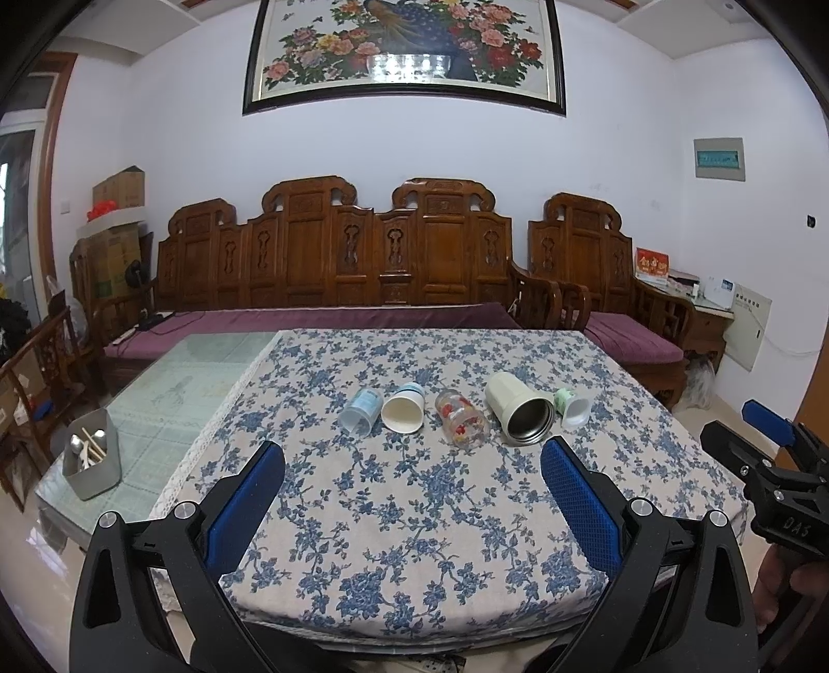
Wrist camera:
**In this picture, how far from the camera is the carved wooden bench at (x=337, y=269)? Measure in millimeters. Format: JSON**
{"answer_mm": 1552}

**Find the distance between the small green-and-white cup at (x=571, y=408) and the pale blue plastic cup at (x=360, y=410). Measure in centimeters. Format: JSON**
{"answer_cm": 37.8}

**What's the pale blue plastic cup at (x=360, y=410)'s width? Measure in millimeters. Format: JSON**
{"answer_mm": 57}

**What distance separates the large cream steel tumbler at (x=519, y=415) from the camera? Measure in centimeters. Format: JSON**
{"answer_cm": 51.9}

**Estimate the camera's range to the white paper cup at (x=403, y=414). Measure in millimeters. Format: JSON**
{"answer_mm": 527}

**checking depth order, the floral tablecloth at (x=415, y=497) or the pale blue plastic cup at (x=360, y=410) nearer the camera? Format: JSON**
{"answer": "floral tablecloth"}

